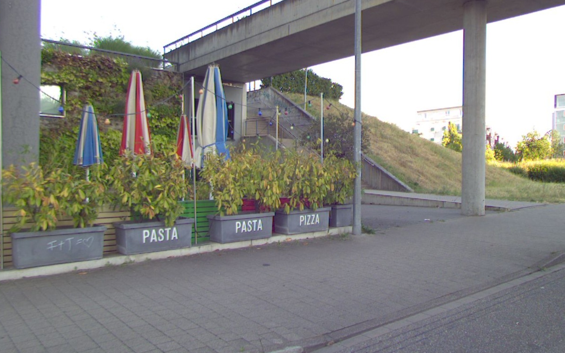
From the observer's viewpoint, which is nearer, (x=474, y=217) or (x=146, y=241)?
(x=146, y=241)

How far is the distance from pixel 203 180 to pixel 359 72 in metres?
3.61

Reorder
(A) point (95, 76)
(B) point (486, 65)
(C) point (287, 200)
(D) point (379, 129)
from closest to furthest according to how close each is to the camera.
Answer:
(C) point (287, 200) < (B) point (486, 65) < (A) point (95, 76) < (D) point (379, 129)

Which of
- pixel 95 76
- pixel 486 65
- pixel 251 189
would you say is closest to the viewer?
pixel 251 189

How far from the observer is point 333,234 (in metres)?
8.66

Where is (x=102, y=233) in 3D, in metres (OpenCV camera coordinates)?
(-2.44, 0.74, 6.56)

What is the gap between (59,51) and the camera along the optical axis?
18.6 meters

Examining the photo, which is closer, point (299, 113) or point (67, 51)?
point (67, 51)

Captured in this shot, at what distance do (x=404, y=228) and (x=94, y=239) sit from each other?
5.83 metres

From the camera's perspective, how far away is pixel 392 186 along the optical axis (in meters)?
20.4

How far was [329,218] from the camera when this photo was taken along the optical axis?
918cm

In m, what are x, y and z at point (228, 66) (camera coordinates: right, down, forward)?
(-2.36, -4.69, 20.73)

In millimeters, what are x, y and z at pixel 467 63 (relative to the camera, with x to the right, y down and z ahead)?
(4953, -2888, 12125)

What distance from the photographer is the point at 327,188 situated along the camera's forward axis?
841 centimetres

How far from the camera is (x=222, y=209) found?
7.56 metres

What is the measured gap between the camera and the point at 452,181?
75.4 feet

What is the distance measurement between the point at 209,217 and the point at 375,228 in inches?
131

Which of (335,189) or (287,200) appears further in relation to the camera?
(335,189)

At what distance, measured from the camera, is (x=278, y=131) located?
26.5 metres

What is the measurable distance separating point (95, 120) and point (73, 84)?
3.74m

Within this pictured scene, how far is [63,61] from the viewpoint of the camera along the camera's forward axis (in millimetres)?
18753

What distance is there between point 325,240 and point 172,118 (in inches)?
593

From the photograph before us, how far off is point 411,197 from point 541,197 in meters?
5.03
